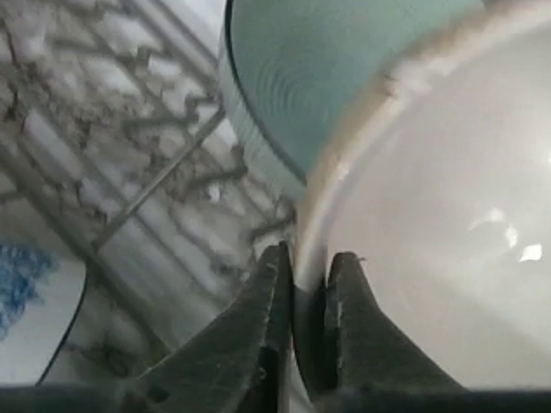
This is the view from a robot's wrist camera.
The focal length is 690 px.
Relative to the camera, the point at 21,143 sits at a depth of 341 millimetres.
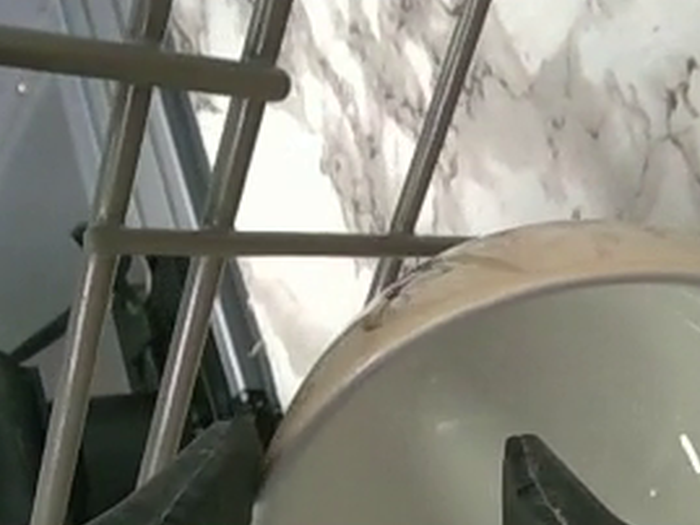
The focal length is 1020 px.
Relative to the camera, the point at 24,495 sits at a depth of 365 millimetres.
